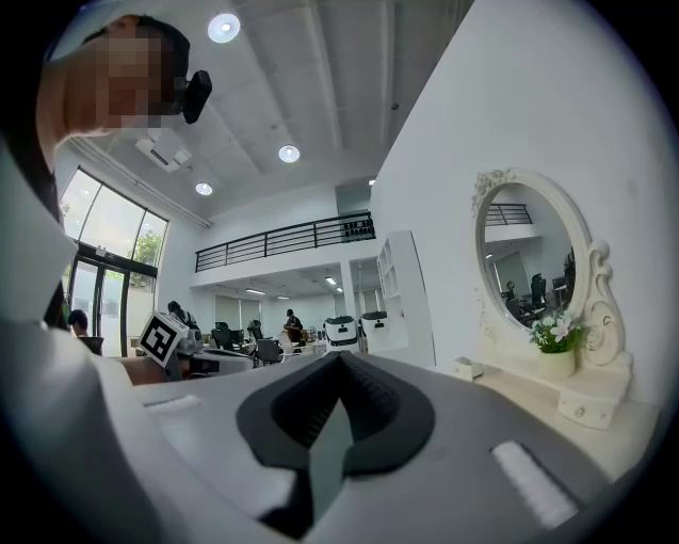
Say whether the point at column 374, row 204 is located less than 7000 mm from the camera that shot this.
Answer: Yes
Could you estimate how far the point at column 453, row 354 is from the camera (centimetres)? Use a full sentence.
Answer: The point at column 453, row 354 appears at a camera distance of 97.7 cm.
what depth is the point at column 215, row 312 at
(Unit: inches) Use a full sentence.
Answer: In camera coordinates, the point at column 215, row 312 has a depth of 202.8 in.
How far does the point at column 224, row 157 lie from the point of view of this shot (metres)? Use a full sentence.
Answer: The point at column 224, row 157 appears at a camera distance of 3.640 m.
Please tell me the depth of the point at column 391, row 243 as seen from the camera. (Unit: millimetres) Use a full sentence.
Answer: Relative to the camera, the point at column 391, row 243 sits at a depth of 1627 mm.
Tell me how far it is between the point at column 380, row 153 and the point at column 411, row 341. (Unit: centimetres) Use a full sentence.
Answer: A straight line from the point at column 380, row 153 to the point at column 411, row 341 would be 554.8 cm long.
